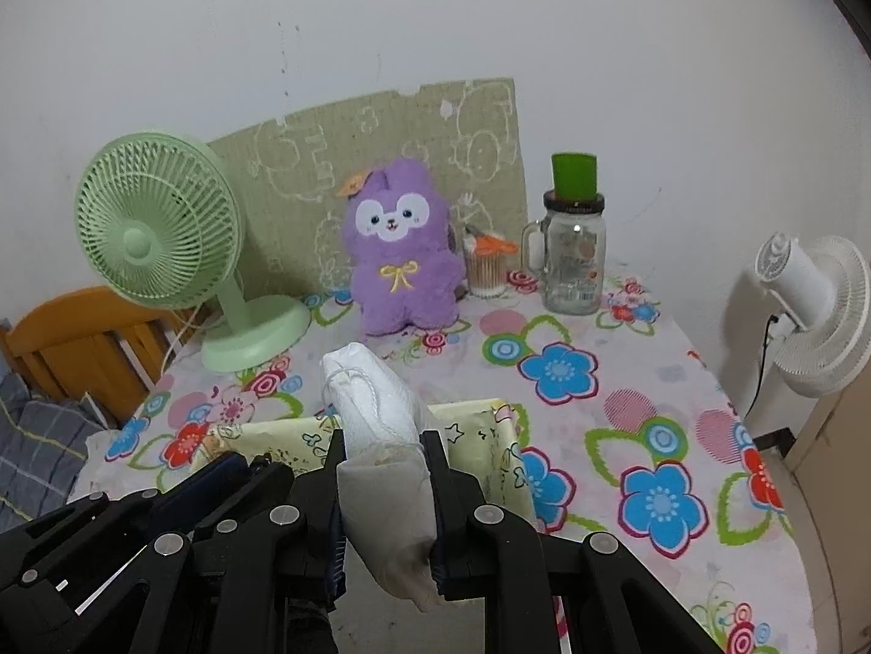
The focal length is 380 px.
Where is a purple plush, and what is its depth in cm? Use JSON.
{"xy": [395, 224], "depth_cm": 42.6}
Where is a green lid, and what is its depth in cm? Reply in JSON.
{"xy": [576, 171], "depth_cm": 32.8}
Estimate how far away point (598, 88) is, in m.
0.361
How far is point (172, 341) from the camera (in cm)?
70.4
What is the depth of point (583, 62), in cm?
34.4
